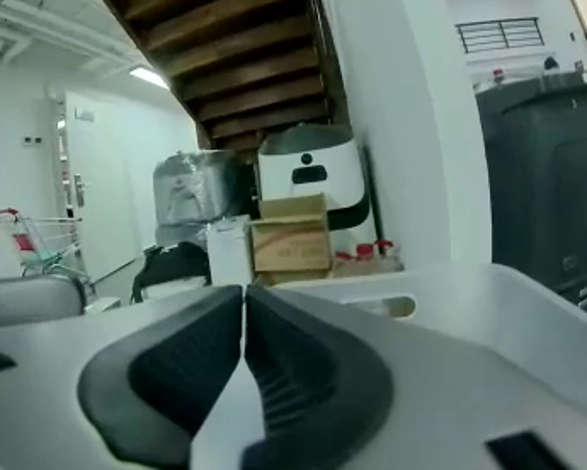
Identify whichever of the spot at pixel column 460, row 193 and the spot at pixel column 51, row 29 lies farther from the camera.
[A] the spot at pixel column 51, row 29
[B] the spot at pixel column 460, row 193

[A]

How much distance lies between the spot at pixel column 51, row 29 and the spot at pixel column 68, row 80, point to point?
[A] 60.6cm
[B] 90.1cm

[B]

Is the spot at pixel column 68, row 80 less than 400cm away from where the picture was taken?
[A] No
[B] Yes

[B]

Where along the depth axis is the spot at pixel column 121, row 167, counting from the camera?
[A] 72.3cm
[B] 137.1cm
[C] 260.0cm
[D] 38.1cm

[C]

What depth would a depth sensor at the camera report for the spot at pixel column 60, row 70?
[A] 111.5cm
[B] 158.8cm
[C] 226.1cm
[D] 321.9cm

[B]

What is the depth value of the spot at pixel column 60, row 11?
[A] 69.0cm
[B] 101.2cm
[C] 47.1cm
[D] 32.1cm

[B]

